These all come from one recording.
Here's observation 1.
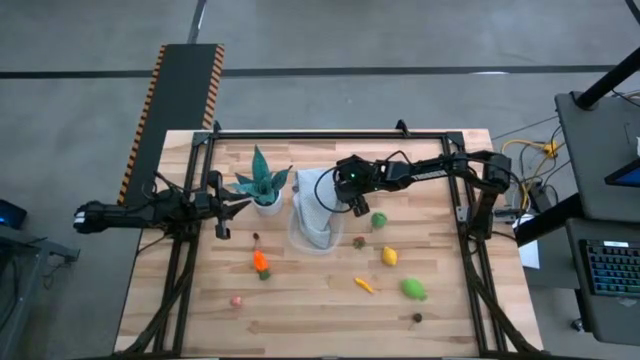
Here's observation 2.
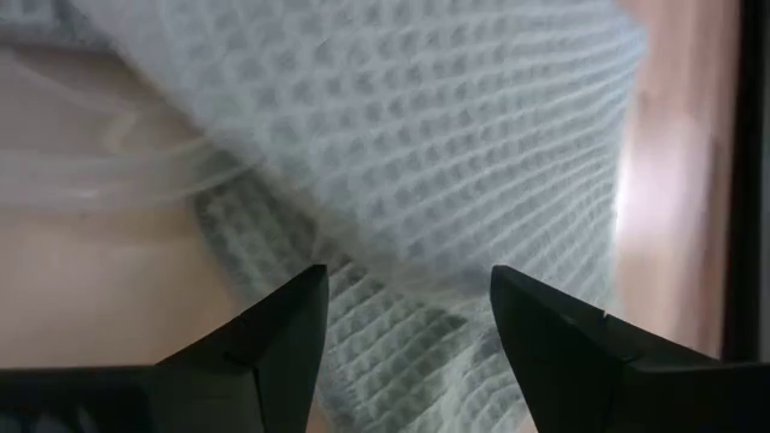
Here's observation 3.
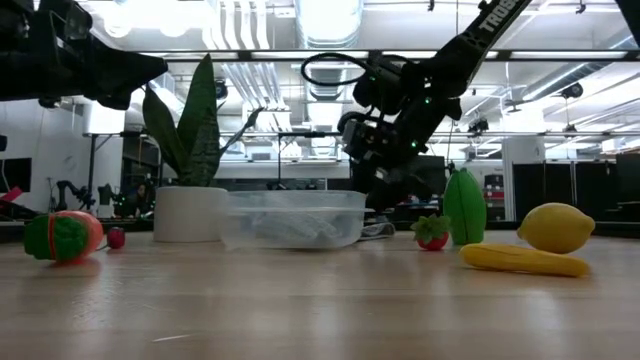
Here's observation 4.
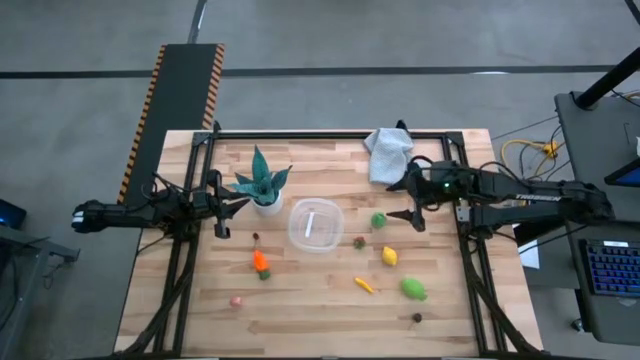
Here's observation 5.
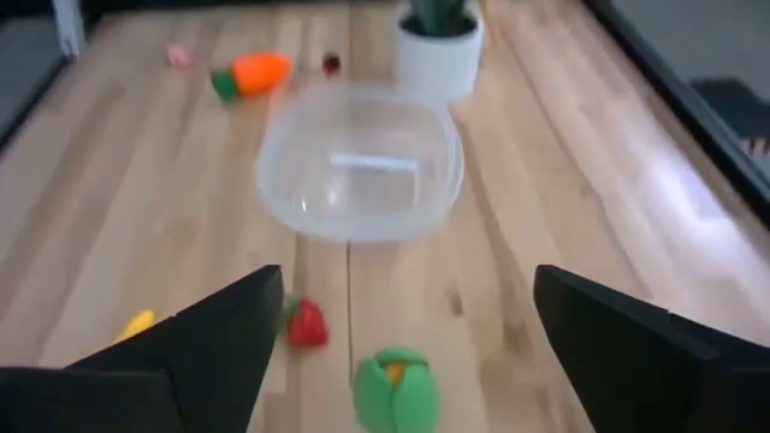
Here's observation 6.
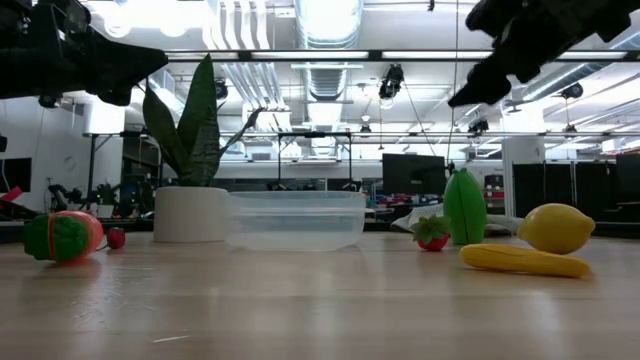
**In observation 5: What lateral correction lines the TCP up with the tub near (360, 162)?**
Left by 33 mm

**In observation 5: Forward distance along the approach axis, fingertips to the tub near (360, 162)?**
About 284 mm

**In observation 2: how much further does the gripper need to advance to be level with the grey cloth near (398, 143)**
About 15 mm

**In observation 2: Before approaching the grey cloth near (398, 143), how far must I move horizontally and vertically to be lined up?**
Left by 6 mm and up by 36 mm

